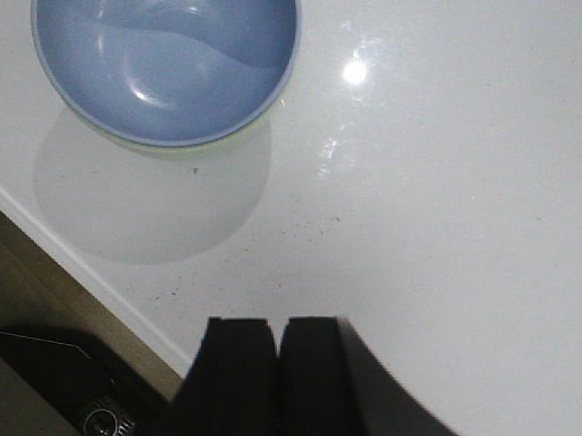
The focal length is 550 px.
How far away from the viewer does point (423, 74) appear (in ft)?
1.203

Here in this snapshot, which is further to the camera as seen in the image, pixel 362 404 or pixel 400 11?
pixel 400 11

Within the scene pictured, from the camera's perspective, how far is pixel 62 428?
0.774 meters

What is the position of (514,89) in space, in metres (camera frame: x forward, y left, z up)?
(0.368, -0.145, 0.084)

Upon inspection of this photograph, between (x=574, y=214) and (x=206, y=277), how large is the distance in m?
0.225

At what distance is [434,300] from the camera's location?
0.324 m

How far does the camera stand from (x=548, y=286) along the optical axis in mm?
332

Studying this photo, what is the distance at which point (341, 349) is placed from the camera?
0.102 meters

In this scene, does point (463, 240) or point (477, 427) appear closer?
point (477, 427)

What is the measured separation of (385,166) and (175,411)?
0.279 meters

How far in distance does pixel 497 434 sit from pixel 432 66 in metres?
0.226

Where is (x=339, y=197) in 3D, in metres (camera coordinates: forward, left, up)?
(0.337, -0.029, 0.012)

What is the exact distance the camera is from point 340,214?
0.335 meters

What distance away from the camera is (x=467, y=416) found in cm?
30.7

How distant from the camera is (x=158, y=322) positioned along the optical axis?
308mm

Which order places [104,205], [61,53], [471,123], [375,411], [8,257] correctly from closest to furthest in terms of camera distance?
[375,411]
[61,53]
[104,205]
[471,123]
[8,257]

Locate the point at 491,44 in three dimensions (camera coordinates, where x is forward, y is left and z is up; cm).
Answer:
(37.7, -13.4, 11.6)

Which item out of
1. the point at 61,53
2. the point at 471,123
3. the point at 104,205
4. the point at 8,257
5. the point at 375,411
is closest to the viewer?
the point at 375,411

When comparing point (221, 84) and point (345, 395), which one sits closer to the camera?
point (345, 395)

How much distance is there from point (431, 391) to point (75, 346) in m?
0.782

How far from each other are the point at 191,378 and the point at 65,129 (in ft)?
0.936

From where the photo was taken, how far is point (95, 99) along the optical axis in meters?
0.300

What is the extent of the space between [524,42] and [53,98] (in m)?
0.310
